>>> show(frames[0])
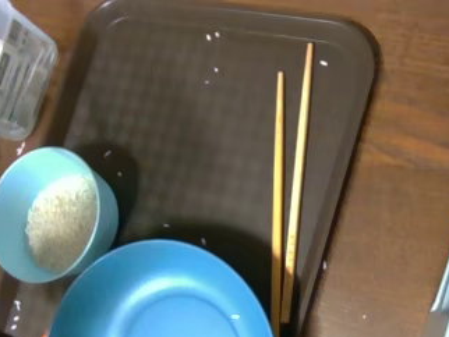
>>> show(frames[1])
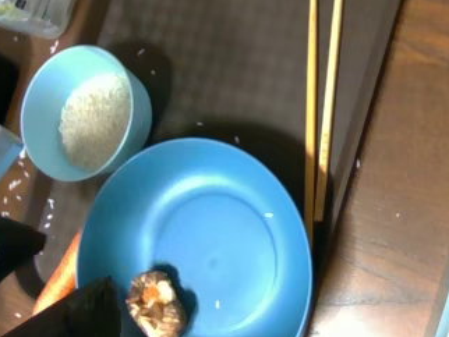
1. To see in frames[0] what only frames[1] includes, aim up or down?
down
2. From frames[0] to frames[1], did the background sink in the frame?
no
